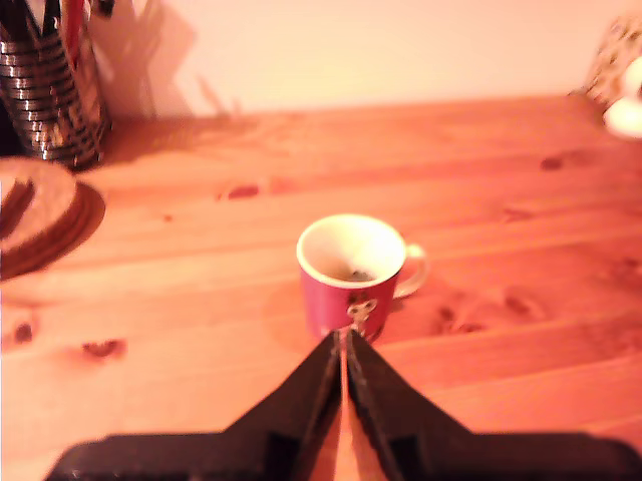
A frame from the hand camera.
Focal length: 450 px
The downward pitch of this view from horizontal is 40 degrees.
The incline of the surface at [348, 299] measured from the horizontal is 86 degrees.
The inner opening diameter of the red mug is 7.6cm.
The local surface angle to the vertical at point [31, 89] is 3 degrees.
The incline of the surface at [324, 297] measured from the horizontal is 85 degrees.
